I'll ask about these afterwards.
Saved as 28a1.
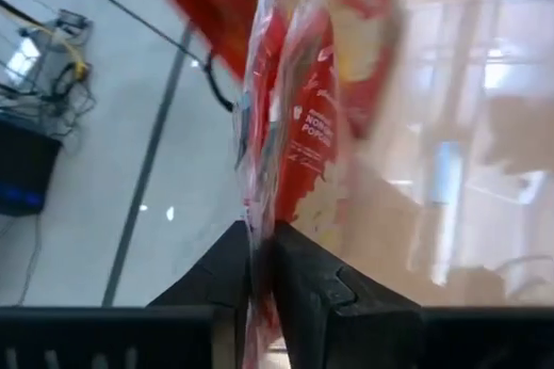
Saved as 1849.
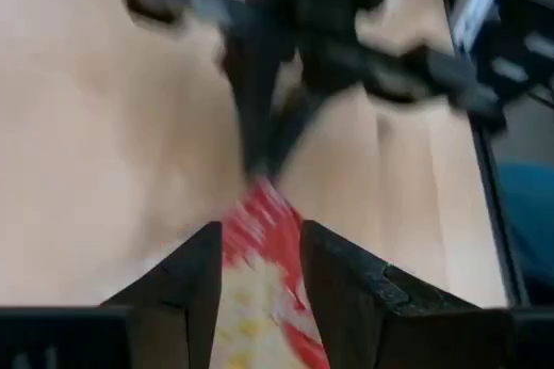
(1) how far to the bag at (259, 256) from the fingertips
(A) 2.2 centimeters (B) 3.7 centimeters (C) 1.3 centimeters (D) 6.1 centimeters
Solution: D
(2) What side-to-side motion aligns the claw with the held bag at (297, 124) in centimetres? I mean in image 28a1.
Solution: Right by 1.1 centimeters.
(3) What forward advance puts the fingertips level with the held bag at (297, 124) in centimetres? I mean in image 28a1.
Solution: 0.9 centimeters.
